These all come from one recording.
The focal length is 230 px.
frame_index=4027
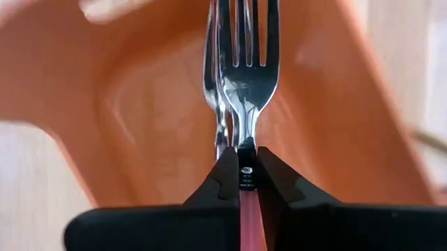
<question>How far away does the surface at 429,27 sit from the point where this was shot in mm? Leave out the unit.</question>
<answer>178</answer>
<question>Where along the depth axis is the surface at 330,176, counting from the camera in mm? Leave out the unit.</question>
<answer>170</answer>
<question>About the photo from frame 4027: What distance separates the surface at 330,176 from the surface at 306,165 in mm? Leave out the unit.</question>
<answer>19</answer>
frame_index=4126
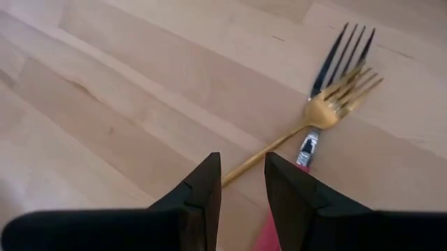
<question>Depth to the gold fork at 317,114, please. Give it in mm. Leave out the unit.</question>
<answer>167</answer>
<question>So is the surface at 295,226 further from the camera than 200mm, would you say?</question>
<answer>No.</answer>
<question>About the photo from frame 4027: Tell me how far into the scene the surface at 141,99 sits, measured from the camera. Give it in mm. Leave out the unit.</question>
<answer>162</answer>
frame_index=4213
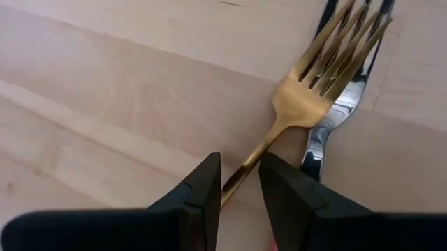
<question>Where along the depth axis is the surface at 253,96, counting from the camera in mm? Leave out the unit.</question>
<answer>109</answer>
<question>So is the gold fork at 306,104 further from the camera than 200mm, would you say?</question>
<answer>No.</answer>
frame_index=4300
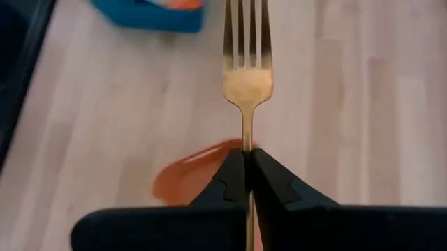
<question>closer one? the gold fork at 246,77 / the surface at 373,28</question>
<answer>gold fork at 246,77</answer>
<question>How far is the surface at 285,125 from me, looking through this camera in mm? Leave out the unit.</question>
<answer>362</answer>
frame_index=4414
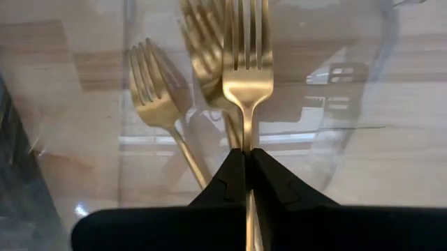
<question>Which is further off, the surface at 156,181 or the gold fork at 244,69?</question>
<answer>surface at 156,181</answer>
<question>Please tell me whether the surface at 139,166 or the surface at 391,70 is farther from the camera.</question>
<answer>surface at 139,166</answer>
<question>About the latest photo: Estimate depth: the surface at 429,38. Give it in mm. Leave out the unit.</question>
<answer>114</answer>
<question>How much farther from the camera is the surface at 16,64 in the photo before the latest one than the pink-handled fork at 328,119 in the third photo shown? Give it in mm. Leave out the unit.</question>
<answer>289</answer>
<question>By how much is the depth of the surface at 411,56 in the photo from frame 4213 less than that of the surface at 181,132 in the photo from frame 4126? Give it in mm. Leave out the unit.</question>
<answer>113</answer>
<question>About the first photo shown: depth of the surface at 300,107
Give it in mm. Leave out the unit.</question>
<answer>168</answer>
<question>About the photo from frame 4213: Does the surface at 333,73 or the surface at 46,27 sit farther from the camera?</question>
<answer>surface at 46,27</answer>
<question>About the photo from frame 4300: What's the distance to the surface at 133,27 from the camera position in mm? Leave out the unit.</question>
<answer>399</answer>
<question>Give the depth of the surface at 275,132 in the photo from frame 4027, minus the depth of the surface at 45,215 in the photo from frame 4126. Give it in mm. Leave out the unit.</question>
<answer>134</answer>
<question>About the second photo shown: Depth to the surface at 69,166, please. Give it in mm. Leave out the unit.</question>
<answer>244</answer>
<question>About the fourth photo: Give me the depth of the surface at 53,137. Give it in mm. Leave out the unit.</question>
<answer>363</answer>
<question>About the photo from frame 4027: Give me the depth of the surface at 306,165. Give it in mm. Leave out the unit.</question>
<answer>173</answer>
